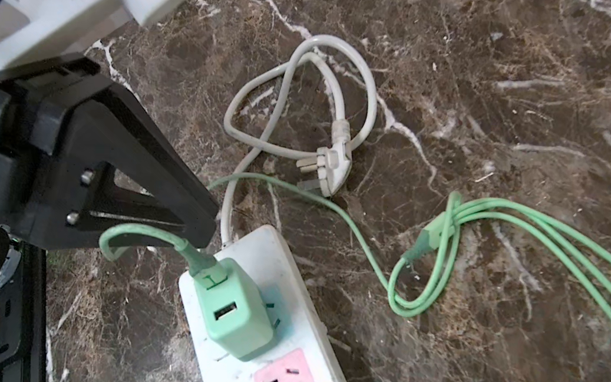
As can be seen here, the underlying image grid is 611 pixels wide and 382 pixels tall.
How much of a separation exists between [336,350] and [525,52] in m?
0.25

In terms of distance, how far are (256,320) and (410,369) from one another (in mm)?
100

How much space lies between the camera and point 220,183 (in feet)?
1.12

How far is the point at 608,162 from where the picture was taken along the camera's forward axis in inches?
9.98

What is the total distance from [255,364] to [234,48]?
30.8 centimetres

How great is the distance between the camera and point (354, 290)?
261mm

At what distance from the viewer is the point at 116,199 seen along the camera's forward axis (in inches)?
8.46

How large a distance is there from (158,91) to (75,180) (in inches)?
10.99

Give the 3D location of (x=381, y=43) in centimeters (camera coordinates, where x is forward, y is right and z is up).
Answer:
(36.3, 6.5, 11.5)

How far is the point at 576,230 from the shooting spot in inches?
9.41

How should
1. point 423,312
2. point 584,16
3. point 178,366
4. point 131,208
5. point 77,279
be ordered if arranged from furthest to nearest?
point 77,279 → point 584,16 → point 178,366 → point 423,312 → point 131,208

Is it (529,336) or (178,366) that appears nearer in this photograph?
(529,336)

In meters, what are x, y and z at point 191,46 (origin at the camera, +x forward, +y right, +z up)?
(0.450, -0.123, 0.141)

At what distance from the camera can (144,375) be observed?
278 mm

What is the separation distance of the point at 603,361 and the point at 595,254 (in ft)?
0.19

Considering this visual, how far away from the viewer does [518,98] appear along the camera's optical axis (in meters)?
0.30

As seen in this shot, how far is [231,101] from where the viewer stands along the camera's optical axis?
0.39m

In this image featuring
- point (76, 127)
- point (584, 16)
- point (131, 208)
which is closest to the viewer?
point (76, 127)

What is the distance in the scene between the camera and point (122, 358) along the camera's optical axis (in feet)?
0.95

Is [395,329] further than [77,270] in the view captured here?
No

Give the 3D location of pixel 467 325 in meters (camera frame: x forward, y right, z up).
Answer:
(0.230, 0.097, -0.076)

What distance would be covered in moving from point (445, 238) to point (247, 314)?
0.408 ft

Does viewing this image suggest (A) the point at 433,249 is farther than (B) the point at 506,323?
Yes
